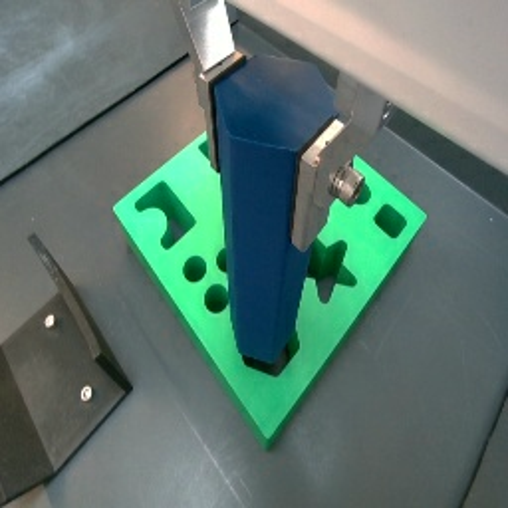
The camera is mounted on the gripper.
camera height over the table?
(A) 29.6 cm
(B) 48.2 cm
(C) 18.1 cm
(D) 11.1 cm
(A)
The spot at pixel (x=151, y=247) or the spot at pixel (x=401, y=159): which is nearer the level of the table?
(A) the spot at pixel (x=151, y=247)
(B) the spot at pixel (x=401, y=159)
(B)
